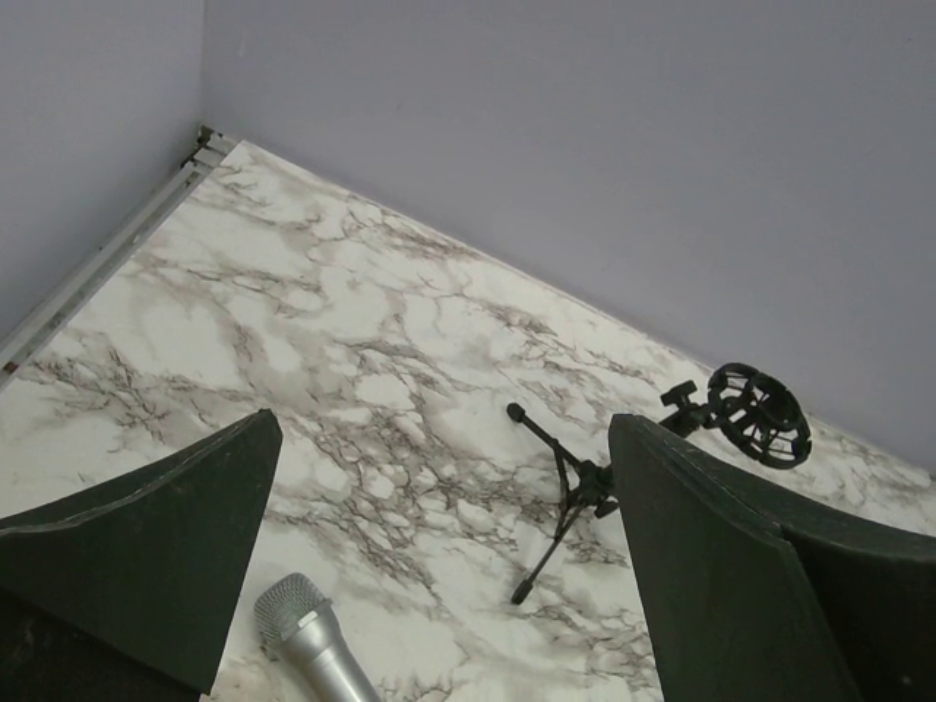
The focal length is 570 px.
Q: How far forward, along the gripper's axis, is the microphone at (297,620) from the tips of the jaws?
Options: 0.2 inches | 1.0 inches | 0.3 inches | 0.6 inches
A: 1.0 inches
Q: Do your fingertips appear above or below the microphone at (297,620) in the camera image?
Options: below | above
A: above
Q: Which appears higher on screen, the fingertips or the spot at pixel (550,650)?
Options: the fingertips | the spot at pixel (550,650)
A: the fingertips
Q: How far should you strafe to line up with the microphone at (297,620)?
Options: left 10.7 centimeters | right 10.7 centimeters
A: left 10.7 centimeters
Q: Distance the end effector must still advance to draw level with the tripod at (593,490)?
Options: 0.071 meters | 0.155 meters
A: 0.155 meters
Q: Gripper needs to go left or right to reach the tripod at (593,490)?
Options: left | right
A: right
